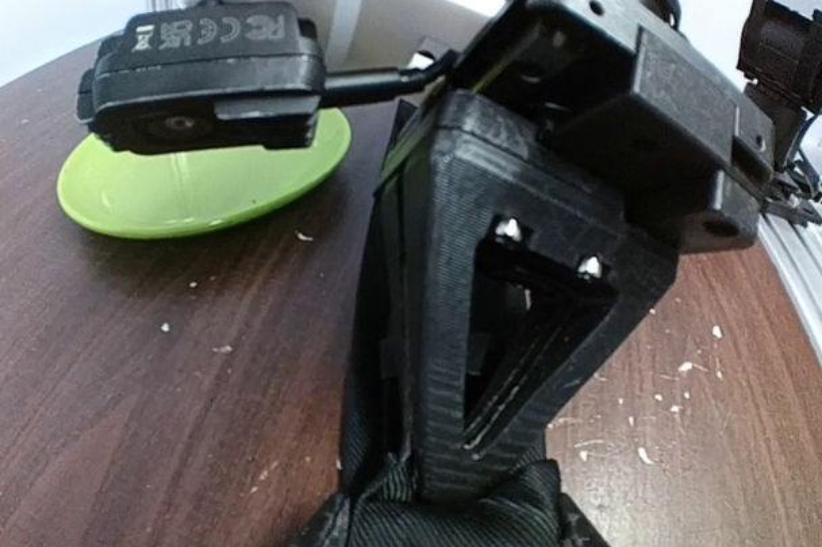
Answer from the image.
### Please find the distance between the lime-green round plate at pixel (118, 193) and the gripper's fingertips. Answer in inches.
8.0 inches

